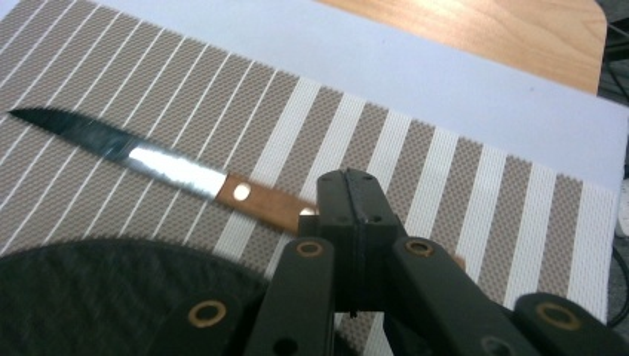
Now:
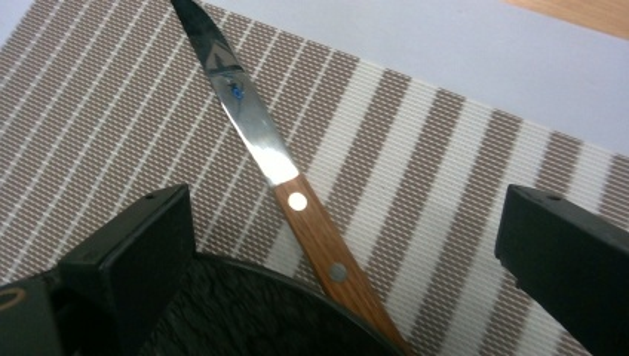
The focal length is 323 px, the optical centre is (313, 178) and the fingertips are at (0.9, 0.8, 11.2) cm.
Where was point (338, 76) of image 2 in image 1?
[281, 91]
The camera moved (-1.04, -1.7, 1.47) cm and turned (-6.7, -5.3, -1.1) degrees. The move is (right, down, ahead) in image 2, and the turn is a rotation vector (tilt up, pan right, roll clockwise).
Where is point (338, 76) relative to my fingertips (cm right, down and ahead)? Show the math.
Match in image 1: (281, 91)
Lens distortion: small
Without the rotation = (281, 91) rotated by (6.7, 5.3, 1.1) degrees = (312, 49)
Parallax in y = 49 - 76 = -27 px
Pixels from centre = 49 - 178 = -129 px
Depth = (focal length × move down - pixels from centre × move ahead) / parallax = (323 × (-1.7) - (-129) × 1.47) / (-27) = (-549.1 - (-189.63)) / (-27) = -359.47 / (-27) = 13.3 cm
Right of the camera = (x - centre x) × depth / focal length = (338 - 313) × 13.3 / 323 = 1.0 cm
Down from the camera = (y - centre y) × depth / focal length = (76 - 178) × 13.3 / 323 = -4.2 cm
From the fingertips = (right, down, depth) - fingertips = (1.0, -4.2, 13.3) - (0.9, 0.8, 11.2) = (0.1, -5.0, 2.1) cm
Between the fingers? no
